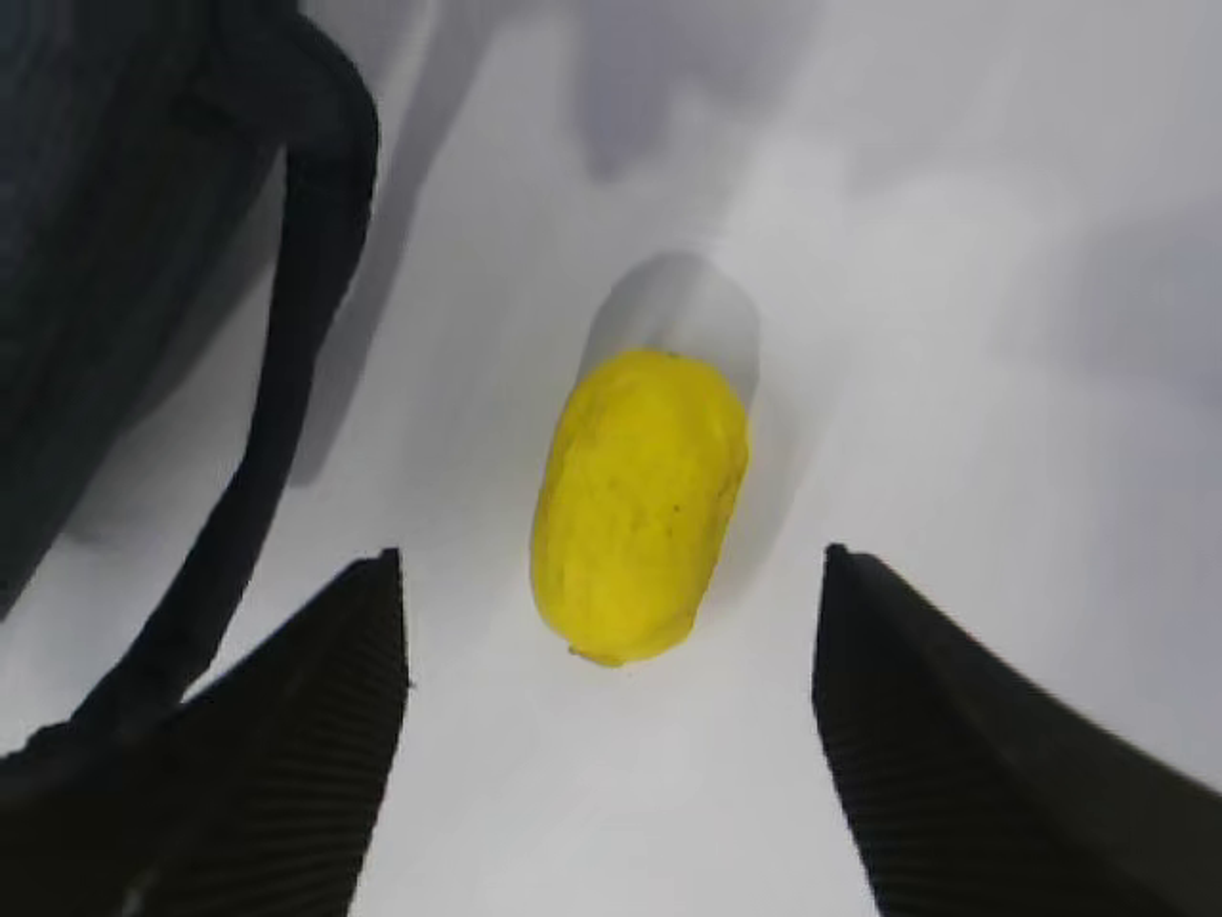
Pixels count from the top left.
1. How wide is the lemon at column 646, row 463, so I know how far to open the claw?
4.0 cm
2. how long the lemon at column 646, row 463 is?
6.7 cm
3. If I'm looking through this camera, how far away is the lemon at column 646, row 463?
19.2 cm
